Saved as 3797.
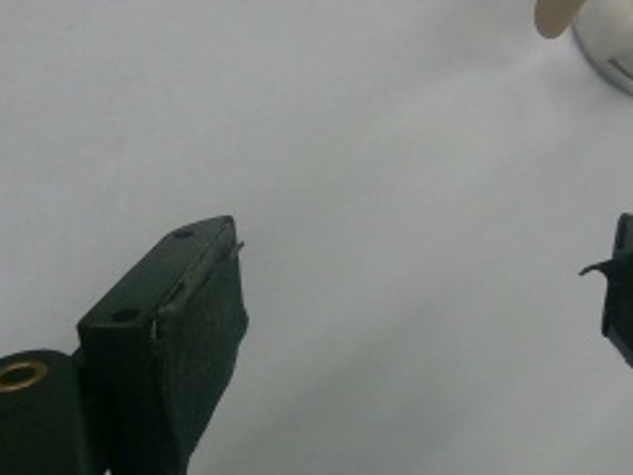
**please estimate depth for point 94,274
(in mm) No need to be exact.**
176 mm

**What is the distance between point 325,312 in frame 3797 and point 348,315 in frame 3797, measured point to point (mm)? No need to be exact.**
7 mm

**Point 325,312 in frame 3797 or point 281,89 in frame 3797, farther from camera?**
Point 281,89 in frame 3797

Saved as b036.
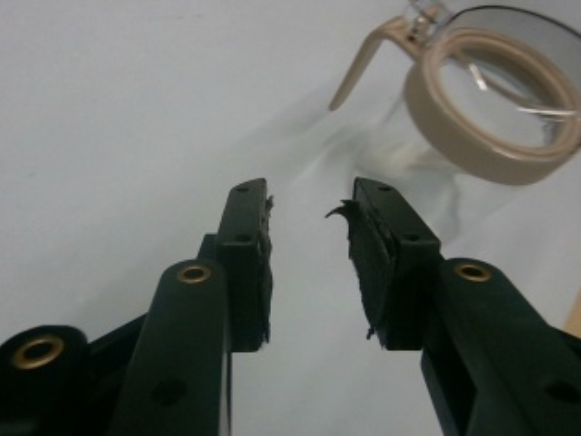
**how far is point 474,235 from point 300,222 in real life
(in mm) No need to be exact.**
119 mm

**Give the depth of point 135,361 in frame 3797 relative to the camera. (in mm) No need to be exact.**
71 mm

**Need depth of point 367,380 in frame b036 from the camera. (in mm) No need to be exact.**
198 mm

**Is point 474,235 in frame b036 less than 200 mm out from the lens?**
No

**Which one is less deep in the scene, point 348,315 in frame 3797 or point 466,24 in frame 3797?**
Point 348,315 in frame 3797

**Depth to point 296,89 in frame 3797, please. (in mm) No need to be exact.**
213 mm

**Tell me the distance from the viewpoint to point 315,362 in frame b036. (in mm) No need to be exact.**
196 mm

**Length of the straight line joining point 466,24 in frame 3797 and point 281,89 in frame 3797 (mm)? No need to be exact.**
88 mm

